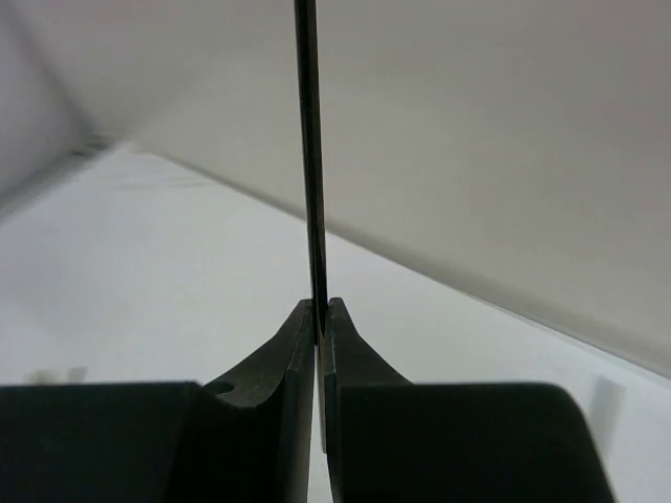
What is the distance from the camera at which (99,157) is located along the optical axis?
0.747 metres

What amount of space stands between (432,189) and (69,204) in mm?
569

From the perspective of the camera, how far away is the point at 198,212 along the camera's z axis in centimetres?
60.3

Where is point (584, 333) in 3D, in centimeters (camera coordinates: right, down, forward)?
(26.0, 8.4, 43.3)

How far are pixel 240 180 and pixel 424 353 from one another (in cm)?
36.2

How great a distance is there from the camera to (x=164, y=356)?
1.513 feet

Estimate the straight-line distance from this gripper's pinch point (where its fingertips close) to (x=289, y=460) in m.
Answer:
0.087

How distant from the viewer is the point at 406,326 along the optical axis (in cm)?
45.5

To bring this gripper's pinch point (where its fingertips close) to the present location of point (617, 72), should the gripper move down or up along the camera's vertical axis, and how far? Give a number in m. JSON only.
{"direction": "up", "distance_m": 0.129}

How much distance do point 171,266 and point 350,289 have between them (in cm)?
24.0

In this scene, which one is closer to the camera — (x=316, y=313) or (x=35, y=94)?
(x=316, y=313)

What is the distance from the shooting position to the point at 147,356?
463 mm

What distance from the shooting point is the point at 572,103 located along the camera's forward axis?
0.275 meters

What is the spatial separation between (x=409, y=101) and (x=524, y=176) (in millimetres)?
113

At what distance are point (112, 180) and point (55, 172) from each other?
0.154m

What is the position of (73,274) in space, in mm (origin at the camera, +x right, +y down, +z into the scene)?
(-355, 26, 553)

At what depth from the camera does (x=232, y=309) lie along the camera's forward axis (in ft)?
1.611

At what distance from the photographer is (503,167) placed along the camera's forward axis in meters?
0.341

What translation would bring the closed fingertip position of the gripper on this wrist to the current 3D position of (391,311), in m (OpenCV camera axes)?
(0.066, 0.045, 0.319)

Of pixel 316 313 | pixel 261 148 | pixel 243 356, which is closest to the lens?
pixel 316 313

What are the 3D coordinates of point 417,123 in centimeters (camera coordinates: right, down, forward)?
(6.9, -11.4, 35.7)

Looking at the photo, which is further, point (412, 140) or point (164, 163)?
point (164, 163)

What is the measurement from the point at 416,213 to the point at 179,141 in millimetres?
397

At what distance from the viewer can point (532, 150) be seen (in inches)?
12.44

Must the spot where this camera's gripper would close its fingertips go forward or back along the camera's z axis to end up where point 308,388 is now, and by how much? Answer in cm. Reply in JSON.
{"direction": "back", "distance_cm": 5.4}

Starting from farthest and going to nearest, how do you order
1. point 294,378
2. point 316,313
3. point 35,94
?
point 35,94 > point 316,313 > point 294,378

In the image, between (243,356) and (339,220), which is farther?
(339,220)
